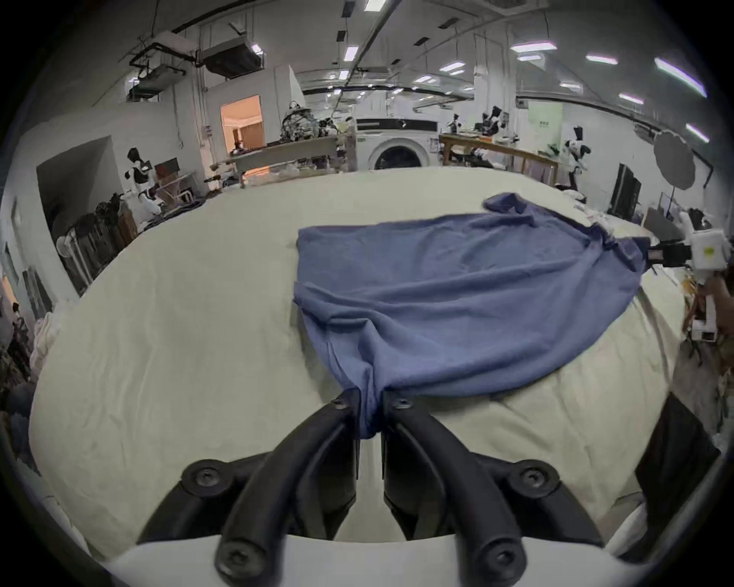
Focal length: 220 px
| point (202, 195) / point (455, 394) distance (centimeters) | 617.3 |
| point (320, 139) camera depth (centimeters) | 116.8 |
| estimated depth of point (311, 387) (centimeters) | 16.0 |
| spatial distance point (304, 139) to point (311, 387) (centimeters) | 162.5 |
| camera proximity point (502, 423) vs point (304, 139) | point (502, 423) |
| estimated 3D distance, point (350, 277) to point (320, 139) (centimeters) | 137.2 |
